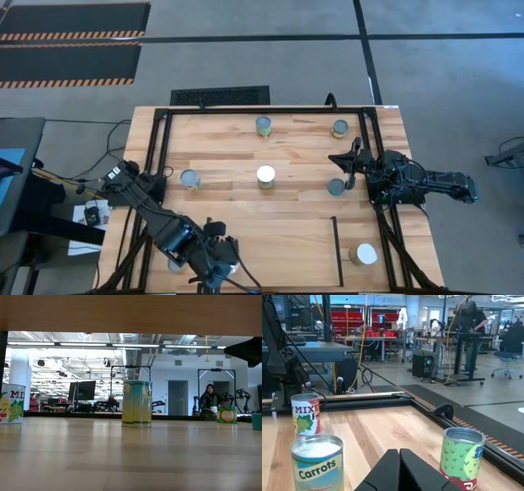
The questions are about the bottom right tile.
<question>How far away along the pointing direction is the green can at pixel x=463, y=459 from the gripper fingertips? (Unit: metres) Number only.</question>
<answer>0.241</answer>
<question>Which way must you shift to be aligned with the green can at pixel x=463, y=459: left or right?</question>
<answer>right</answer>
